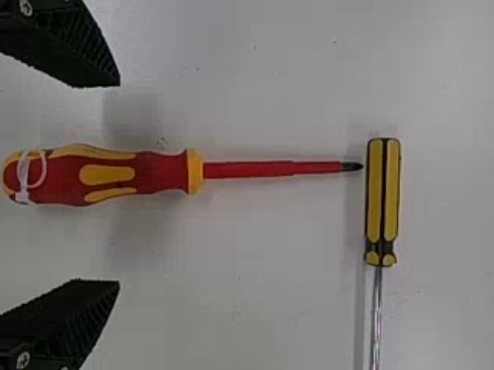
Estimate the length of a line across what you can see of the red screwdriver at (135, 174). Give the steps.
True size ~ 15.2 cm
Edges: (2, 174), (294, 174)
Size in pixels = 294 - 2 = 292 px
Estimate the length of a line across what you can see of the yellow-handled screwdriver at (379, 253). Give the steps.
True size ~ 1.6 cm
Edges: (366, 253), (394, 254)
Size in pixels = sqrt((394 - 366)**2 + (254 - 253)**2) = 28 px
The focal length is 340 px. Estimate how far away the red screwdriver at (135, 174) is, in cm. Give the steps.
Depth = focal length * true size / size in pixels = 340 * 15.2 / 292 = 17.7 cm
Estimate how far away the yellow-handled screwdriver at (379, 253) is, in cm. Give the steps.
Depth = focal length * true size / size in pixels = 340 * 1.6 / 28 = 19.4 cm
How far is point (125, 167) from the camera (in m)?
0.172
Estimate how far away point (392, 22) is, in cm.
21.8
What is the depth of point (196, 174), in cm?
17.9
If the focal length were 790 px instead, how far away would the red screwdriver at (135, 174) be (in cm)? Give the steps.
Depth = focal length * true size / size in pixels = 790 * 15.2 / 292 = 41.1 cm
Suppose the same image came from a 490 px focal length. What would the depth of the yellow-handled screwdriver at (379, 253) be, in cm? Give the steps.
Depth = focal length * true size / size in pixels = 490 * 1.6 / 28 = 28.0 cm
